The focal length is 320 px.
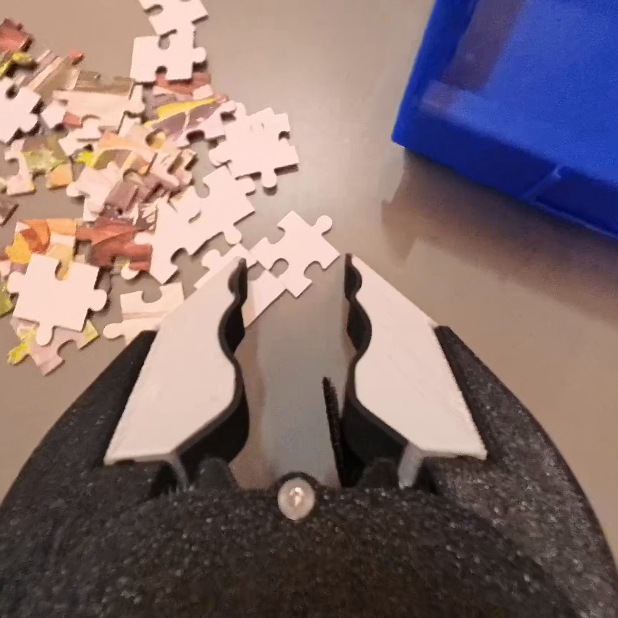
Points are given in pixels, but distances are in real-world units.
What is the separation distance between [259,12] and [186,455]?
235 mm

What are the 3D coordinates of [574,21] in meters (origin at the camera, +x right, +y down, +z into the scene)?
(0.151, -0.166, 0.180)

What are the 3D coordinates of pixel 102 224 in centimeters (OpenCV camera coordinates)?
(-10.7, -4.4, 16.0)

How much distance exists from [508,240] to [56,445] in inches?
7.63

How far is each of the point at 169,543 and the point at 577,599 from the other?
5.7cm

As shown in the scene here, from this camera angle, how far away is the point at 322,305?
0.16 m

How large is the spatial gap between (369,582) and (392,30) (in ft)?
0.80

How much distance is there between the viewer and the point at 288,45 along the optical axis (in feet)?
0.58

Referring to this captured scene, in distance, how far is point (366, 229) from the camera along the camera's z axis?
166 mm

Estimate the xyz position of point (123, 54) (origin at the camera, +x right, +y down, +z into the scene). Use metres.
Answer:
(-0.108, -0.148, 0.175)

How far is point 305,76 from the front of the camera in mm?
175

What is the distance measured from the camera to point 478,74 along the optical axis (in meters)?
0.17

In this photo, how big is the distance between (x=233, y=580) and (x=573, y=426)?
0.17m

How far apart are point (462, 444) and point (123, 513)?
62mm

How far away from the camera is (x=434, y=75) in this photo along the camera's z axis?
5.08 inches

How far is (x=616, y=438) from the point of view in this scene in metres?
0.16

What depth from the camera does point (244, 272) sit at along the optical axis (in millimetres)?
131

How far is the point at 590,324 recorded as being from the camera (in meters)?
0.16
